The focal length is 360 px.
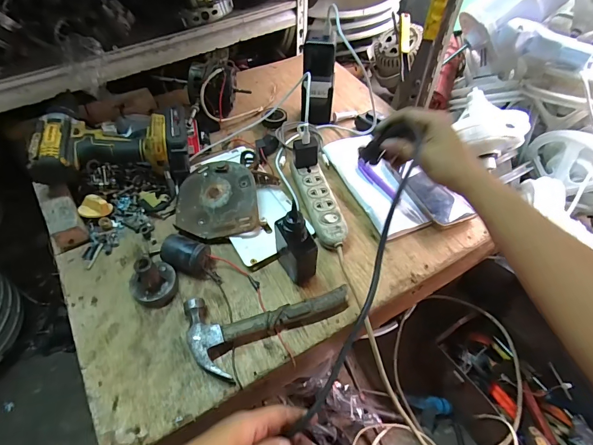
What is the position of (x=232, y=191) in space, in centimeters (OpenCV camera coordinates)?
(-9.8, -4.7, 54.7)

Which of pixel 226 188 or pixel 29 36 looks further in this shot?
pixel 29 36

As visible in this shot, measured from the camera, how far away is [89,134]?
0.56 metres

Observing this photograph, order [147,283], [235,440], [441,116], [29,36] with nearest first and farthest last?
[235,440], [441,116], [147,283], [29,36]

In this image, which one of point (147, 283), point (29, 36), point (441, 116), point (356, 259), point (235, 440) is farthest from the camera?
point (29, 36)

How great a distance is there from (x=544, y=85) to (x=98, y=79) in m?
0.81

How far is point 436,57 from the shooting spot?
641 mm

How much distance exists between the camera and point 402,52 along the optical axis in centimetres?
73.5

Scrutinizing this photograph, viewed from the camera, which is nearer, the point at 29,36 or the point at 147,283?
the point at 147,283

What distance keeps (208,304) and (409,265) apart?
284mm

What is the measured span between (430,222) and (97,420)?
19.45 inches

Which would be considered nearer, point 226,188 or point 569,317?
point 569,317

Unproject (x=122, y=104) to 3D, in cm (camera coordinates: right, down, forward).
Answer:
(-31.7, -21.5, 65.2)

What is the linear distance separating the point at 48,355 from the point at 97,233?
1.373 feet

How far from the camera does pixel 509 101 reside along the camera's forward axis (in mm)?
722

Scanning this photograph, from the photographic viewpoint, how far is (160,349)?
436 millimetres

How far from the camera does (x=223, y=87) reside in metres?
0.65

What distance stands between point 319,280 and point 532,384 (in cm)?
48.8

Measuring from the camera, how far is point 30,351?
2.487 feet

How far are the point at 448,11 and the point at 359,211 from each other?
36.1cm

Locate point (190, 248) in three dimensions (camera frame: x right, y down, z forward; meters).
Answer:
(-0.142, 0.035, 0.478)

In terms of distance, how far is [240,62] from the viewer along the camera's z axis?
101.6 centimetres

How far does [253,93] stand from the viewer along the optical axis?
29.92 inches
